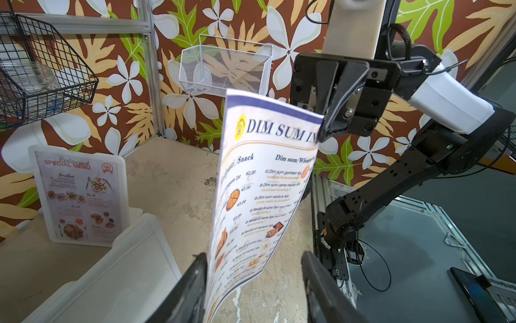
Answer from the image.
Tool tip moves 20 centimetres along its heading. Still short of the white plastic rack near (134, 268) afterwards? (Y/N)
N.

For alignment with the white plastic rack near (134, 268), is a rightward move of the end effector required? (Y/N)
N.

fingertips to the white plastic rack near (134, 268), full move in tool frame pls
Left by 18.5 centimetres / down by 17.2 centimetres / forward by 11.2 centimetres.

